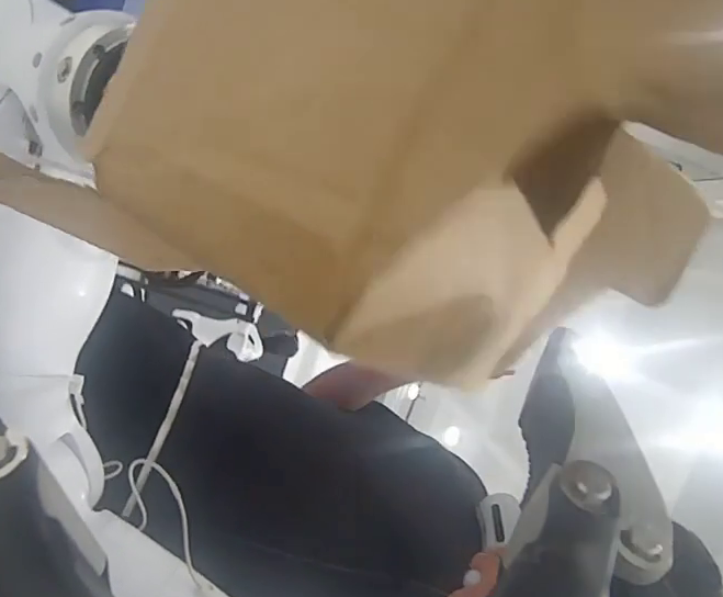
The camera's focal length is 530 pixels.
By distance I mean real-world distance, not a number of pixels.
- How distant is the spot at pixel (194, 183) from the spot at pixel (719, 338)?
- 701 centimetres
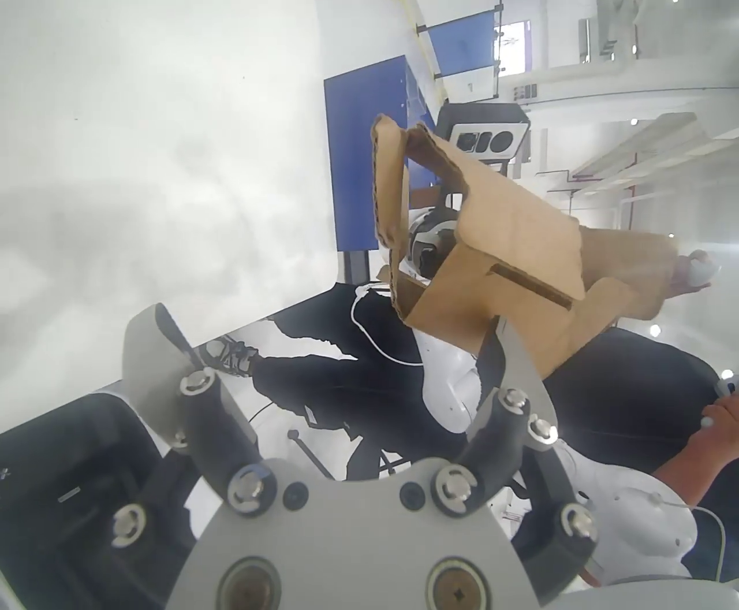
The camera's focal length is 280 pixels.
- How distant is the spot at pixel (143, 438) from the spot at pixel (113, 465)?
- 8 centimetres
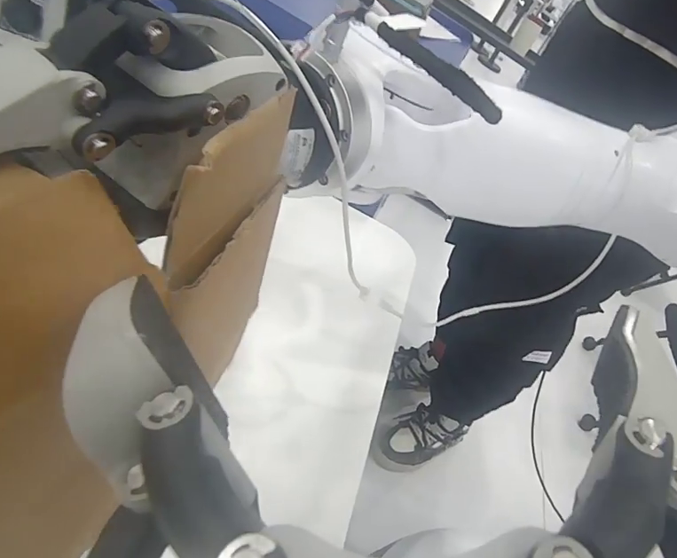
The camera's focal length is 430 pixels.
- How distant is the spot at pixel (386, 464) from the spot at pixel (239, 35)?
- 110 centimetres
